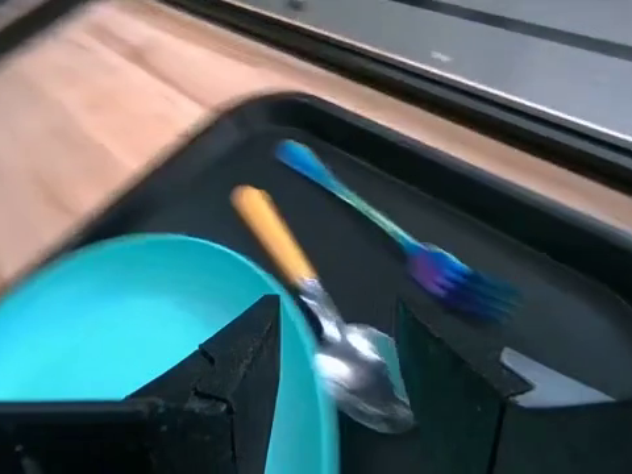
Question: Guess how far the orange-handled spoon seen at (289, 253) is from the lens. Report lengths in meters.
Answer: 0.274 m

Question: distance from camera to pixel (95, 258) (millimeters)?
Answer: 278 mm

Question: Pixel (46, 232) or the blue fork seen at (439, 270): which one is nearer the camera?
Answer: the blue fork seen at (439, 270)

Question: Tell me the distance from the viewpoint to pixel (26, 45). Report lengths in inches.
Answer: 22.9 in

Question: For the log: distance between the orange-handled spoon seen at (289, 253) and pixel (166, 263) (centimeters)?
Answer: 8.0 cm

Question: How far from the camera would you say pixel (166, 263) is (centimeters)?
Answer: 27.4 cm

